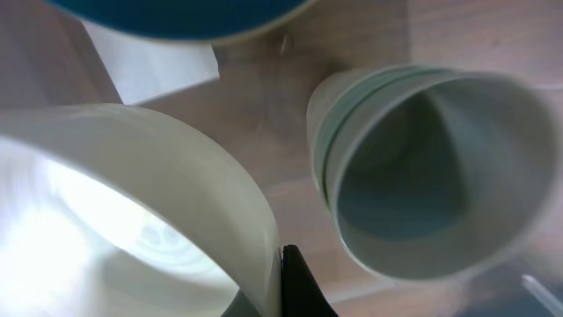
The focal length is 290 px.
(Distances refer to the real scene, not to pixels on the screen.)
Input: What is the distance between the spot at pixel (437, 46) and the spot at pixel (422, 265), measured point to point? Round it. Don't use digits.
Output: seventeen centimetres
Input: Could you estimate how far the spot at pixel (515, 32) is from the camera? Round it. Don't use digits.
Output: twenty-one centimetres
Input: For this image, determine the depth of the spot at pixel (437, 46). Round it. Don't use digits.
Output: twenty-one centimetres
